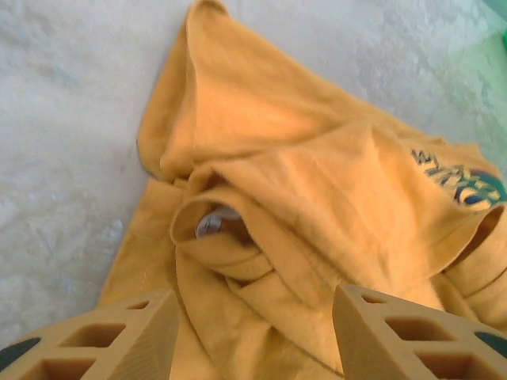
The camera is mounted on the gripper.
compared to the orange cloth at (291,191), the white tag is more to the left in this shot.
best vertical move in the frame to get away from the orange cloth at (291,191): down
